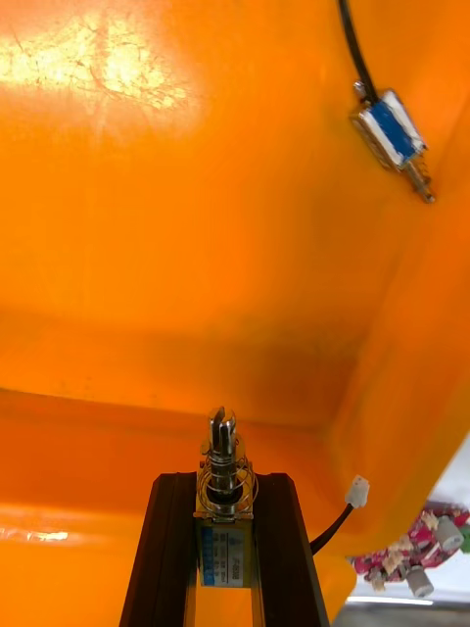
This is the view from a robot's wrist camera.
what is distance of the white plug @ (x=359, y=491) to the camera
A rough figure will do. about 19cm
